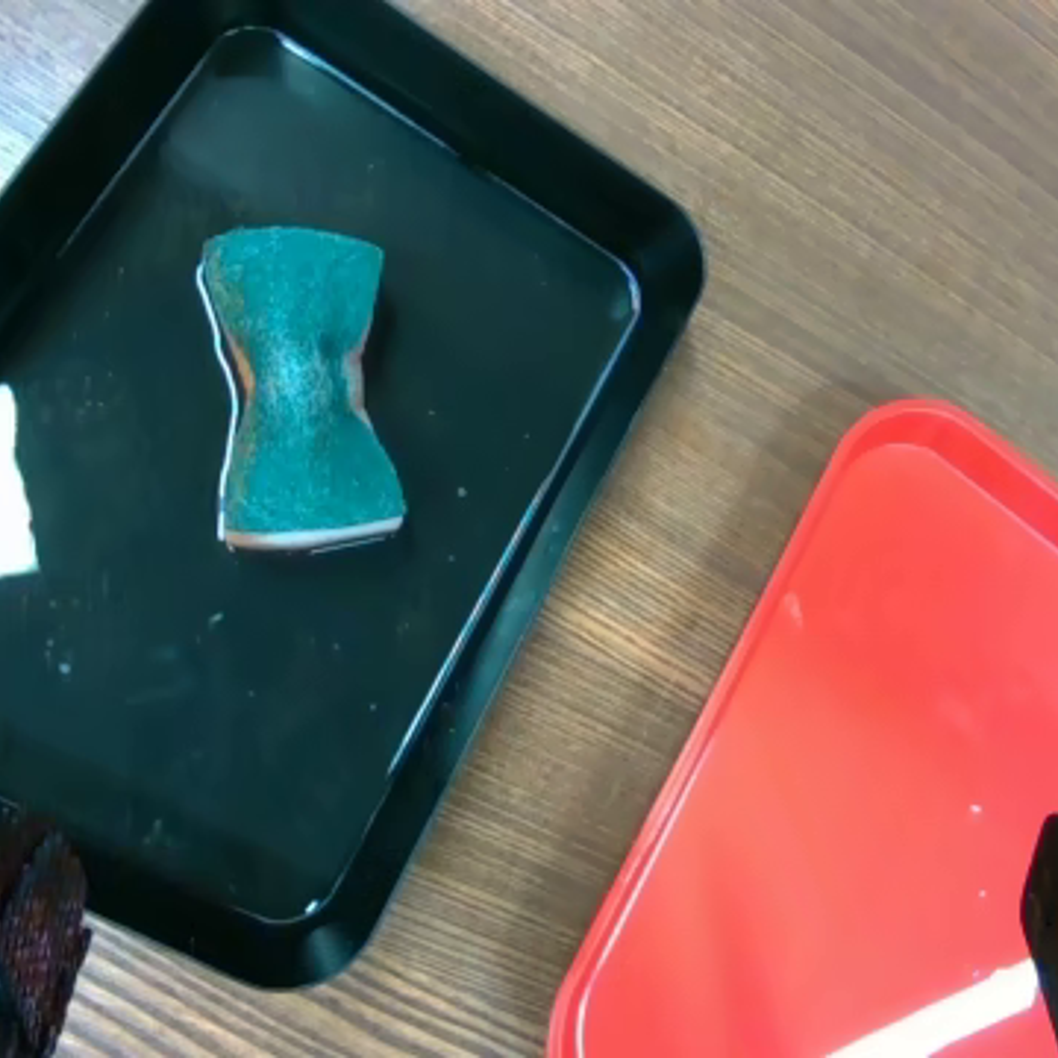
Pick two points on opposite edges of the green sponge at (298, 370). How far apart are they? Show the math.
Actual size ~ 9.5 cm
Edge pixels: (287, 231), (314, 548)
Size in pixels = sqrt((314 - 287)**2 + (548 - 231)**2) = 318 px
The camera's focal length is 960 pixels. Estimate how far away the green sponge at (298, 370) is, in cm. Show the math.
Distance = focal length * actual size / size in pixels = 960 * 9.5 / 318 = 28.7 cm
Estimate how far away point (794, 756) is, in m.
0.35
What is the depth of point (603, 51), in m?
0.36
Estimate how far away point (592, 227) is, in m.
0.34
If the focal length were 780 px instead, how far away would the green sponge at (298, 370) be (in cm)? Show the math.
Distance = focal length * actual size / size in pixels = 780 * 9.5 / 318 = 23.3 cm
